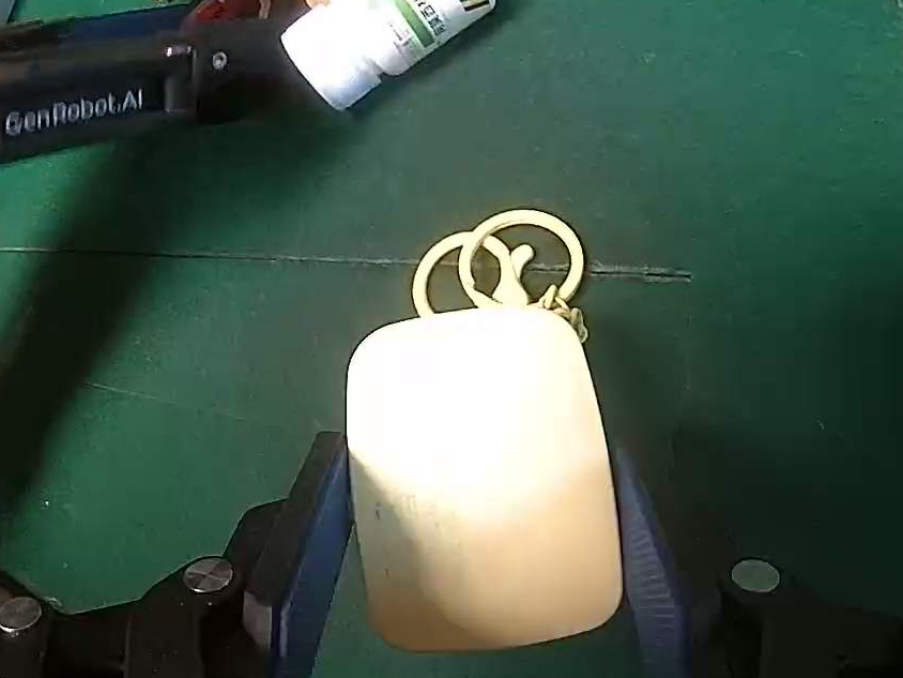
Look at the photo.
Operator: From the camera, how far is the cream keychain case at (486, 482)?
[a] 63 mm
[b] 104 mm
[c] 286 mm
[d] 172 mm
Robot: [b]
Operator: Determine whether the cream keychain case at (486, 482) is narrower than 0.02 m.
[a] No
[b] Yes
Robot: [a]
